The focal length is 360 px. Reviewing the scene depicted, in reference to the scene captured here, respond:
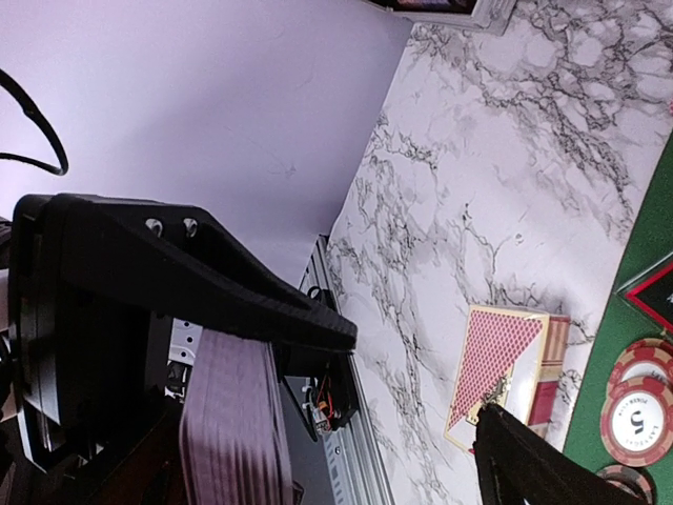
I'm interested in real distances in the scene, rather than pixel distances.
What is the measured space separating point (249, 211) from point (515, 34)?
17.87 inches

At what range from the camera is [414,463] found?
0.257 meters

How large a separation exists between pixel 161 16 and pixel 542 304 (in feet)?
1.678

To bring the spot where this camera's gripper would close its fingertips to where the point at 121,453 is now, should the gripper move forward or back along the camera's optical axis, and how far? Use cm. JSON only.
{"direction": "back", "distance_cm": 2.8}

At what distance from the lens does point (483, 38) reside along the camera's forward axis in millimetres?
262

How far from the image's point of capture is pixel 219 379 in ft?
0.205

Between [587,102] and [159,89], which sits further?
[159,89]

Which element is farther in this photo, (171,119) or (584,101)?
(171,119)

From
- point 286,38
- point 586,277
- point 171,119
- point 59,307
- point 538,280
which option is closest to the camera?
point 59,307

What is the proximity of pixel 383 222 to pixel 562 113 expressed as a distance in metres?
0.239

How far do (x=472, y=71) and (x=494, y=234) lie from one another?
0.153 meters

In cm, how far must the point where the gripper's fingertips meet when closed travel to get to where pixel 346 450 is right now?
33.5

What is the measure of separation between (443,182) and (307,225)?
334mm

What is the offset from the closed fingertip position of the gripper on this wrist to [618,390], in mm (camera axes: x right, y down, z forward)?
(126, 10, 21)

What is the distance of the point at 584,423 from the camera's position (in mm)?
134

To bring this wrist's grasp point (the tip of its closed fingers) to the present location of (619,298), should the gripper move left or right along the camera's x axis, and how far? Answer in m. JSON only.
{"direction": "right", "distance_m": 0.134}

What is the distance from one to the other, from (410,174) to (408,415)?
0.757 ft

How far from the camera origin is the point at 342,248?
19.91 inches

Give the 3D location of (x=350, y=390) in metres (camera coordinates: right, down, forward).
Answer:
(0.026, 0.158, 0.386)

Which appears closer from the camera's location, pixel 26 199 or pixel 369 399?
pixel 26 199

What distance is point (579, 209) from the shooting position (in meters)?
0.166

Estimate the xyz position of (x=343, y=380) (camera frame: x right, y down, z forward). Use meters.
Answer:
(0.018, 0.150, 0.400)

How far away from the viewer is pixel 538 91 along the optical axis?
0.200 metres

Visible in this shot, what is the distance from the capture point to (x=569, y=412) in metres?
0.146

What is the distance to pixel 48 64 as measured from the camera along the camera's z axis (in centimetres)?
35.6

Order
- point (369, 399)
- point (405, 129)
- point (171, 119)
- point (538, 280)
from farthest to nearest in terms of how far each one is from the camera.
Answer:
point (171, 119) > point (405, 129) > point (369, 399) > point (538, 280)

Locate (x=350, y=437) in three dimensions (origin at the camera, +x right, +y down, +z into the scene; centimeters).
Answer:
(2.6, 21.2, 37.3)
